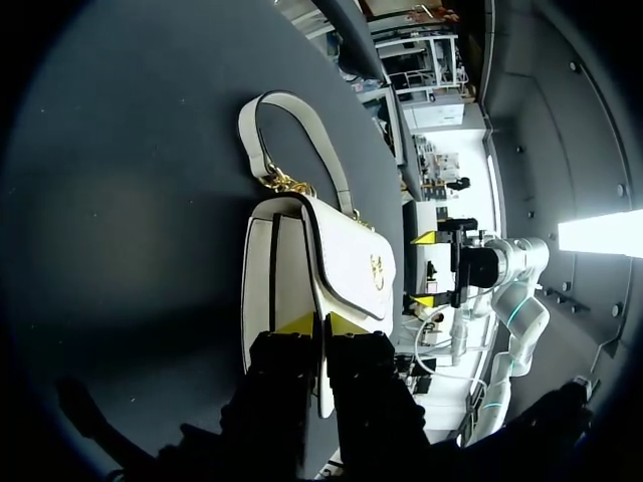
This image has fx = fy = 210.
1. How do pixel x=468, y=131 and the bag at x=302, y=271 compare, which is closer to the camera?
The bag at x=302, y=271.
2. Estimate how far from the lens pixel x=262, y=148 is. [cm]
13.2cm.
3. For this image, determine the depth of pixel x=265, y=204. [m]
0.126m.
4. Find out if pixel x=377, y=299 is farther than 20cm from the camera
No.
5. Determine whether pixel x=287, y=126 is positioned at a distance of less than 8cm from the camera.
No.
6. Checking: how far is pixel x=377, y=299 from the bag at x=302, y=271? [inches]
3.3in.
